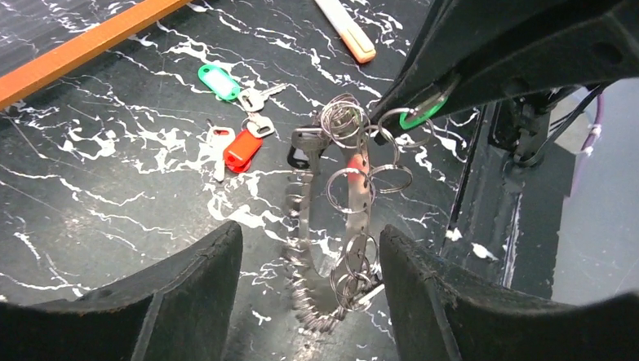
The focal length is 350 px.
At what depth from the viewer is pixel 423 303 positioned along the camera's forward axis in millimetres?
89

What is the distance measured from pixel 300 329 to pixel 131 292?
0.235 metres

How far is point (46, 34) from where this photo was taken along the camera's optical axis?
1.054 ft

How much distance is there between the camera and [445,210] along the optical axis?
361 millimetres

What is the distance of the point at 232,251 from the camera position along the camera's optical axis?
0.425 feet

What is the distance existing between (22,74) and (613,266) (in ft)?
1.982

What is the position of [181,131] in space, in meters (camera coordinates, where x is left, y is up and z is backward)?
(0.126, 0.045, -0.321)

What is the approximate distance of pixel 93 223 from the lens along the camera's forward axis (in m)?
0.275

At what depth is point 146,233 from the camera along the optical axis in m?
0.282

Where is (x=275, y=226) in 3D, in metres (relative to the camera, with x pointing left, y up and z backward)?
(0.039, -0.041, -0.311)

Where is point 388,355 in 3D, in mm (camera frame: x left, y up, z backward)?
(-58, -149, -295)

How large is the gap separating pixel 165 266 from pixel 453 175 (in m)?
0.342

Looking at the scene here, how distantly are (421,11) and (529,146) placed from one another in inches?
8.64

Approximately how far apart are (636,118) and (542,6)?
55.4cm

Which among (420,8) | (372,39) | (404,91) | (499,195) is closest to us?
(404,91)

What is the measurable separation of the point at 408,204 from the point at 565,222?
19.4 cm

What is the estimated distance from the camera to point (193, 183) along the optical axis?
306mm

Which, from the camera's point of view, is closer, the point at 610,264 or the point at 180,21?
the point at 180,21

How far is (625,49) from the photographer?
0.088m

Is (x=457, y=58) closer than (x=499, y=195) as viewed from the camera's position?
Yes

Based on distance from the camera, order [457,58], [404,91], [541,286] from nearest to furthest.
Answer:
[457,58] → [404,91] → [541,286]

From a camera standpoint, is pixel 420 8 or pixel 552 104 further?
pixel 420 8

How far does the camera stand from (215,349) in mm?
108
